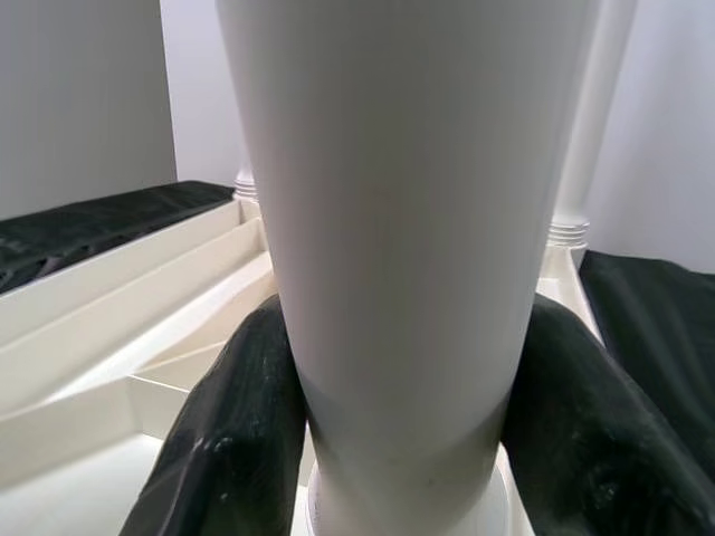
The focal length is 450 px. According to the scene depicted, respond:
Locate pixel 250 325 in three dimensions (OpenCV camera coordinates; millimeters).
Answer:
(-17, 10, 71)

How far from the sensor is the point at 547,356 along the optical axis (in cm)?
6.3

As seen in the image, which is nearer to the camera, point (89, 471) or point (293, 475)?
point (293, 475)

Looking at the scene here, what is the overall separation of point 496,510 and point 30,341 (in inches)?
10.31

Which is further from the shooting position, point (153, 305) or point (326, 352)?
point (153, 305)

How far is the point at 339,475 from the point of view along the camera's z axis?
0.07 metres

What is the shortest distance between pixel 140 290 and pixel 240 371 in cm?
29.8

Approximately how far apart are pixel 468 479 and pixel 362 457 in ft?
0.06

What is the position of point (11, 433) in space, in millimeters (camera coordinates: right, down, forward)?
(-139, 69, 179)

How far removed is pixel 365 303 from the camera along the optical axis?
5.3 centimetres

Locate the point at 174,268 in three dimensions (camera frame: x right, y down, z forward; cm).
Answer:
(-14.9, 0.6, 36.3)

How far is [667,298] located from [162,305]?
45.5 cm

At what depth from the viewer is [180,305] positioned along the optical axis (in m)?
0.34

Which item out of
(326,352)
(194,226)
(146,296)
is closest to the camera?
(326,352)

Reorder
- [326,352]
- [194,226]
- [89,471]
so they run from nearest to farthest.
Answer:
[326,352], [89,471], [194,226]

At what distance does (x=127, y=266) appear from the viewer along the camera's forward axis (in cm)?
36.7

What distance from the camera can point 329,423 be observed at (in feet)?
0.22

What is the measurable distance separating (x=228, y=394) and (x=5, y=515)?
17.7cm

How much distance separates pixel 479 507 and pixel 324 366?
44mm

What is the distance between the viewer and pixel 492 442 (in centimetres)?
7.1

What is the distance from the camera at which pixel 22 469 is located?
18.1cm

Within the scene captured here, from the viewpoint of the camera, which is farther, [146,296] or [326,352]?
[146,296]

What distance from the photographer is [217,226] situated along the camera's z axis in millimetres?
467
